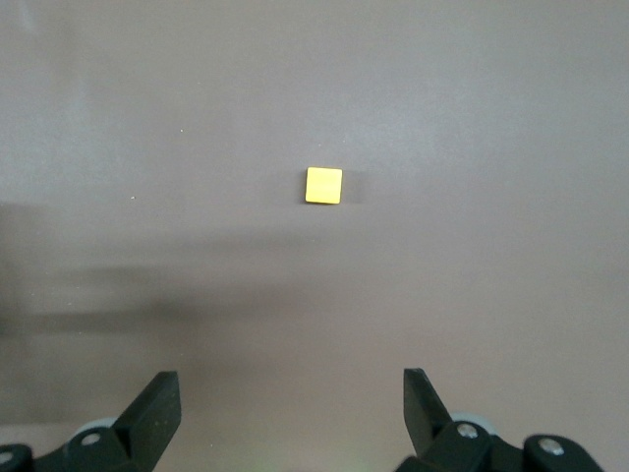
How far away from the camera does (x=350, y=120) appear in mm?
584

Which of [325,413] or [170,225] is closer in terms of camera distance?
[170,225]

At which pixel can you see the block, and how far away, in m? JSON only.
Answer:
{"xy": [323, 184], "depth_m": 0.557}

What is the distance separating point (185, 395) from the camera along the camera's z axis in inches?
25.89

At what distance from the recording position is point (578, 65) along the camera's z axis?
1.849 ft

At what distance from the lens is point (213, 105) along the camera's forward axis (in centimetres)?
58.6

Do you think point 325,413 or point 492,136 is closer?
point 492,136

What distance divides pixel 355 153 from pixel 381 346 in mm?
320

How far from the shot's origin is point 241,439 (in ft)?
2.190

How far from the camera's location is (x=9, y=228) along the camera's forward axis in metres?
0.621

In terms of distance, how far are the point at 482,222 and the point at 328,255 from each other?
24.9 centimetres

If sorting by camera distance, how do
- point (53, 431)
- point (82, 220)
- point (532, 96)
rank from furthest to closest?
point (53, 431), point (82, 220), point (532, 96)

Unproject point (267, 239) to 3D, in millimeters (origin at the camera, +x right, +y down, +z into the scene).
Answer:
(-79, 3, 615)

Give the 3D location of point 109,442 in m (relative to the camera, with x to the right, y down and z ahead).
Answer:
(-0.057, 0.057, 0.104)

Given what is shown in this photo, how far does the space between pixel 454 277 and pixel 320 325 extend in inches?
9.15

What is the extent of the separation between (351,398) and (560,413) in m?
0.360

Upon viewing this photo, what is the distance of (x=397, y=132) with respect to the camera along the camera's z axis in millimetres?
585

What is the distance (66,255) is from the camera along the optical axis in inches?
24.64
